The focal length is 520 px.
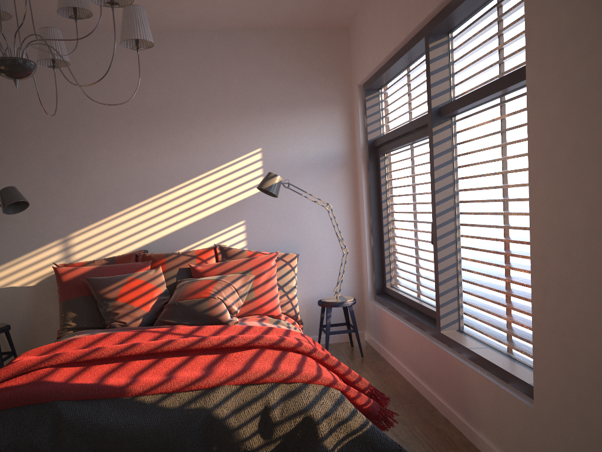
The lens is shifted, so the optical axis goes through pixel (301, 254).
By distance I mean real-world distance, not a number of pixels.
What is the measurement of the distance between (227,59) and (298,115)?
79 centimetres

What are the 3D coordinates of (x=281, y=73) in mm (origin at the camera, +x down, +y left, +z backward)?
(-1635, 178, -4697)

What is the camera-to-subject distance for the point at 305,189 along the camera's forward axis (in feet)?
15.8

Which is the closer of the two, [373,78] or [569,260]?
[569,260]

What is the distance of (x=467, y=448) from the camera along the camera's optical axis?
2735 mm

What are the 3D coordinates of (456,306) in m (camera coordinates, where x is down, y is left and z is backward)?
(0.32, -0.98, -3.28)

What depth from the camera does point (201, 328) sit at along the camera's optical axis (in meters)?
3.16

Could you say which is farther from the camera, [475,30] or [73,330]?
[73,330]

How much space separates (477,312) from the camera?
119 inches

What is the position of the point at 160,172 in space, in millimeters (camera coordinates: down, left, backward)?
(-733, 1247, -4631)

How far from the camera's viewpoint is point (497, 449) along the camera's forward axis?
8.32 ft

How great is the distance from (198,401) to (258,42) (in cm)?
336

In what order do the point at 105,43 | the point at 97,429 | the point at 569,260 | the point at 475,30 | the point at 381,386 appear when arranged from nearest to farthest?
the point at 569,260, the point at 97,429, the point at 475,30, the point at 381,386, the point at 105,43

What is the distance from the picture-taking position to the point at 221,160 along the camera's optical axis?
4692mm

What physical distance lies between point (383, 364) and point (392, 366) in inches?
3.9

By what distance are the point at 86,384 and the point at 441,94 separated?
256 centimetres

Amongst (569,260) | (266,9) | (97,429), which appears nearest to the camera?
(569,260)

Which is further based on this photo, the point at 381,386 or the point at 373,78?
the point at 373,78

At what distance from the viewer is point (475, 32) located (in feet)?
9.16

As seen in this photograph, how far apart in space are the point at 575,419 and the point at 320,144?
341 cm

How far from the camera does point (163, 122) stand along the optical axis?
4.60 m

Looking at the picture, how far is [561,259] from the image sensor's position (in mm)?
1924

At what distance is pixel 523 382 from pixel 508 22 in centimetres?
168
